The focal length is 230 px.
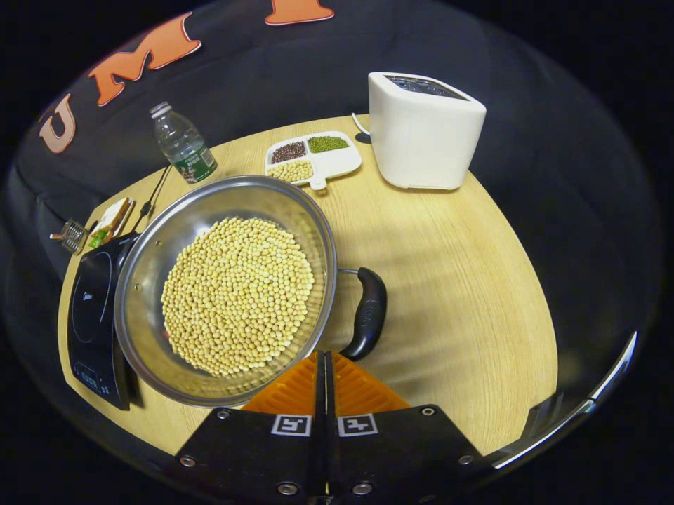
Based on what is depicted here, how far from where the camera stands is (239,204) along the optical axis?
10.07 inches

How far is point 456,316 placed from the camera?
0.634 ft

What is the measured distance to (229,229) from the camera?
262 millimetres

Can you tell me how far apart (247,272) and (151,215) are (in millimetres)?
329

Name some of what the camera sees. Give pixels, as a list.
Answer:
- cooktop (91, 315)

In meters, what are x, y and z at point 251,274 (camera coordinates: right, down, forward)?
(-0.095, 0.028, 0.235)

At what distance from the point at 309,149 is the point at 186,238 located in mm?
262

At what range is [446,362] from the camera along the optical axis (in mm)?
170

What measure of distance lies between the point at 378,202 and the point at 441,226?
0.088 metres

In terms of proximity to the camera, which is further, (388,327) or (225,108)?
(225,108)

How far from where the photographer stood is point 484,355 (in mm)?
165

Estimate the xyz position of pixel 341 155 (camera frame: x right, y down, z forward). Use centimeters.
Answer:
(0.9, -17.4, 32.2)

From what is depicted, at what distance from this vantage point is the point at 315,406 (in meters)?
0.075

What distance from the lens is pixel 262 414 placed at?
0.196 feet

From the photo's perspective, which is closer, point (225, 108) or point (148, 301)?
point (148, 301)

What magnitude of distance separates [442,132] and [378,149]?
0.107m

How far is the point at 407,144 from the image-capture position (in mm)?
219

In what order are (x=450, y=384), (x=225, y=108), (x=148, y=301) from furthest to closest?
1. (x=225, y=108)
2. (x=148, y=301)
3. (x=450, y=384)
